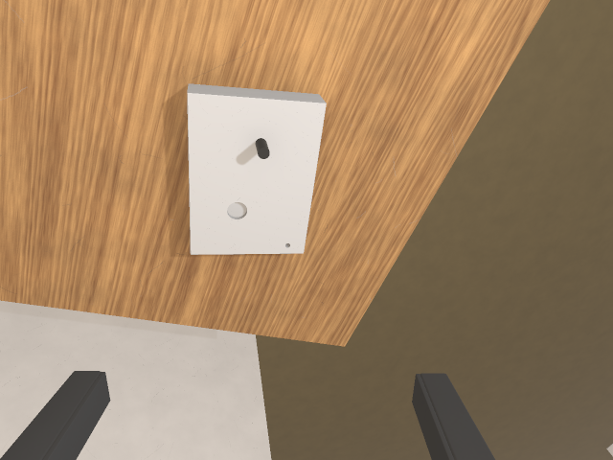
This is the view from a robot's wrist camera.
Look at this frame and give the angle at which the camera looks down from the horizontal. 55 deg
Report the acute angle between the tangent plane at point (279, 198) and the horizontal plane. 0 deg
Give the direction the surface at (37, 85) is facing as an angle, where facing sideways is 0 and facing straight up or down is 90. 90 deg
